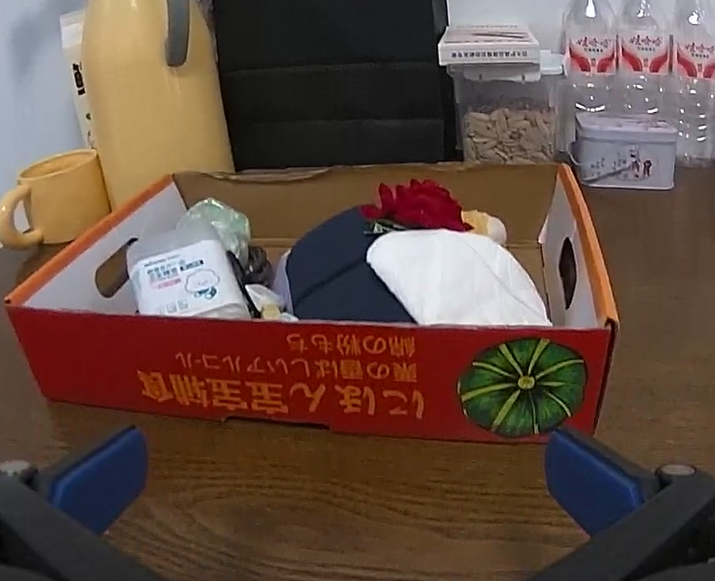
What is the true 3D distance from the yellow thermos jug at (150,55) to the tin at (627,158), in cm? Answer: 47.8 centimetres
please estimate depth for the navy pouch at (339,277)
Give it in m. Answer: 0.348 metres
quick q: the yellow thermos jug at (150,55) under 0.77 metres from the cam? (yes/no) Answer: yes
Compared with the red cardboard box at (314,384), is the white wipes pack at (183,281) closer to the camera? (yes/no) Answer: no
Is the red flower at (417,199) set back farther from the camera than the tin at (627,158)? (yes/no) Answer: no
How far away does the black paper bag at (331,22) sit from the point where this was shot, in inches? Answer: 23.9 inches
